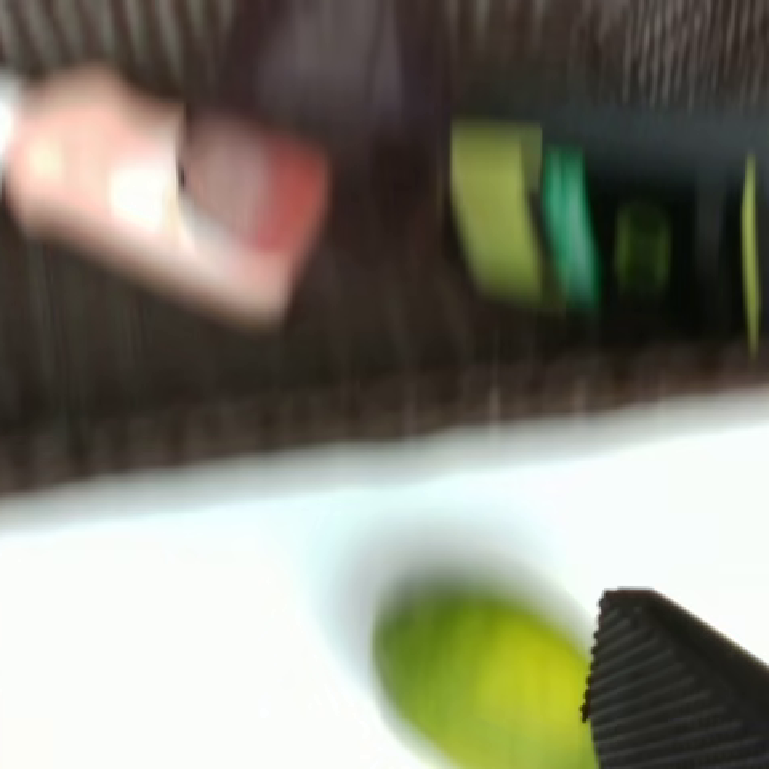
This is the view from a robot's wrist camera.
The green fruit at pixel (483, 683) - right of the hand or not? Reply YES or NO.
YES

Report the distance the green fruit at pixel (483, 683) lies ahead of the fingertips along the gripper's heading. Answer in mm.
99

